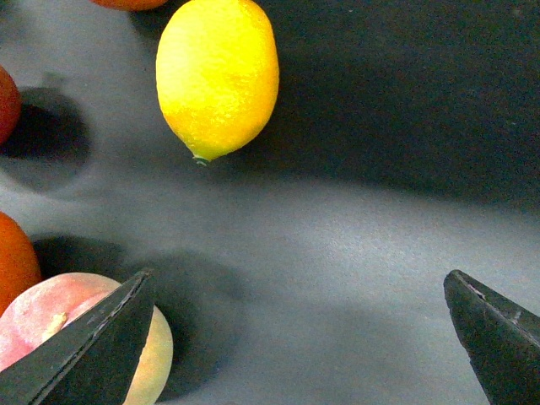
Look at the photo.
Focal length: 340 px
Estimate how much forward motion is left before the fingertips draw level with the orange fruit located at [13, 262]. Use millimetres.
Roughly 65mm.
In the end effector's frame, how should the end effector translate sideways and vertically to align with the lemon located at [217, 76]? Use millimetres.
Left: 33mm and up: 44mm.
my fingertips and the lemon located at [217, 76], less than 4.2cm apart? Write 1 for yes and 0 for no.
0
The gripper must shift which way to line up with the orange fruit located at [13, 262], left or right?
Left.
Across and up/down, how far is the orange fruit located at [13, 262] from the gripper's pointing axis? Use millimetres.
Left: 148mm and down: 47mm.
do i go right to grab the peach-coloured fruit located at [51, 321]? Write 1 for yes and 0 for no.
0
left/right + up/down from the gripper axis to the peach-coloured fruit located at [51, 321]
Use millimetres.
Left: 104mm and down: 46mm.
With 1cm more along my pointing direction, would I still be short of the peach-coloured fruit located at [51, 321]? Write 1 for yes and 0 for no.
1
